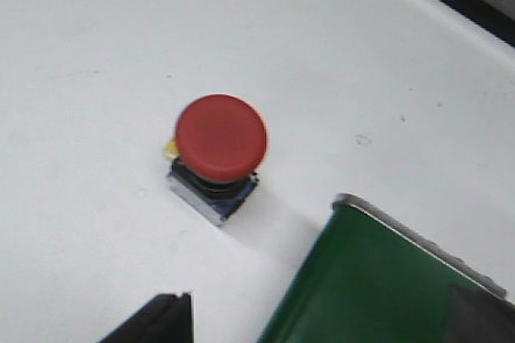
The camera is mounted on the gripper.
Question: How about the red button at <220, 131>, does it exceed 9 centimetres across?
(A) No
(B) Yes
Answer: A

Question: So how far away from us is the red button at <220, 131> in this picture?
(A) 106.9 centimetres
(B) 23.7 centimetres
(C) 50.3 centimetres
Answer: B

